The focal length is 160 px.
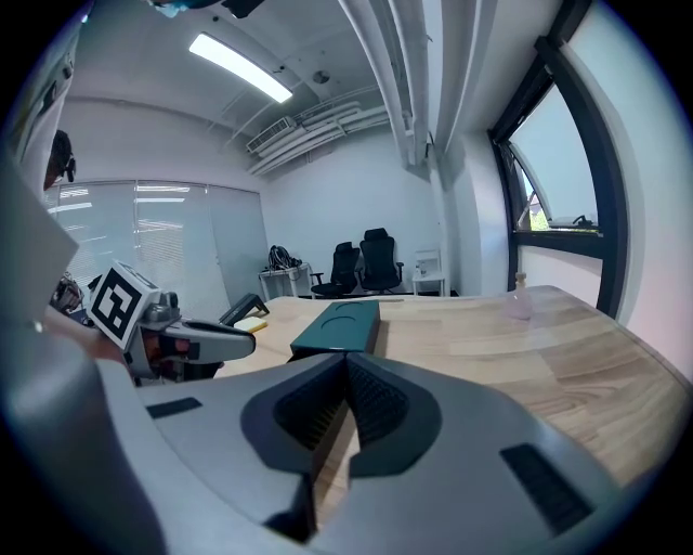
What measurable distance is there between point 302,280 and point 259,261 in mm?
940

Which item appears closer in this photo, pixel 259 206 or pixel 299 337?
pixel 299 337

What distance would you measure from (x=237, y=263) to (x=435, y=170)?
3317mm

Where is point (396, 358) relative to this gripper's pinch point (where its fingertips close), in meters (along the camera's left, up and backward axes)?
(-0.112, -0.124, -0.206)

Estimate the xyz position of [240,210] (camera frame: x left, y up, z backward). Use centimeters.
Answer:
(197.0, 117.2, -263.1)

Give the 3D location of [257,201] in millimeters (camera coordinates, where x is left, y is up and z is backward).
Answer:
(1814, 1472, -2918)

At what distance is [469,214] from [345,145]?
2278 millimetres

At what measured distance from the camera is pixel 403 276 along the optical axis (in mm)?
2542

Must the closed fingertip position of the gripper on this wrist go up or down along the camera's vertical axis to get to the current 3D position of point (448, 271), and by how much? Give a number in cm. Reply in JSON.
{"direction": "up", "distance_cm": 8.1}

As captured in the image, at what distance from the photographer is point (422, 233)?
229.0 cm

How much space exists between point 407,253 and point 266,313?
2.223 m

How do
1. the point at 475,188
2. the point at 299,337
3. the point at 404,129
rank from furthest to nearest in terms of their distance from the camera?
the point at 404,129 > the point at 475,188 > the point at 299,337

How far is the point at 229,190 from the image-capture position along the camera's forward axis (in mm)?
2375

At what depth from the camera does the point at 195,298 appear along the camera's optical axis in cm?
194.3

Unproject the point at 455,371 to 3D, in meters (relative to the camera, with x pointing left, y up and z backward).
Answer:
(-0.194, -0.174, -0.236)

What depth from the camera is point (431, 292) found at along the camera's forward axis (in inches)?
96.93

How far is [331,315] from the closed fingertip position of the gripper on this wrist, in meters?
0.322

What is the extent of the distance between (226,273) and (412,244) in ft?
10.043

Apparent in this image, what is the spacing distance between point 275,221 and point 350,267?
191.7 cm

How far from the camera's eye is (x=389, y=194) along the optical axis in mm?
2332

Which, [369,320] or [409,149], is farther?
[409,149]

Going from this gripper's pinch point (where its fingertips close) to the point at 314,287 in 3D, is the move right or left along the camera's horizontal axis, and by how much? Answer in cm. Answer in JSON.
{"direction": "left", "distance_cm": 47.6}

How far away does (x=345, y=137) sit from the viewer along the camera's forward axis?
7.680 ft

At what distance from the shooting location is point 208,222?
6.938ft

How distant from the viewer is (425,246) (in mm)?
2318

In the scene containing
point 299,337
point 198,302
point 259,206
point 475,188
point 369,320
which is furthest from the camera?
point 259,206

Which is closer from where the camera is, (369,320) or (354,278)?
(369,320)
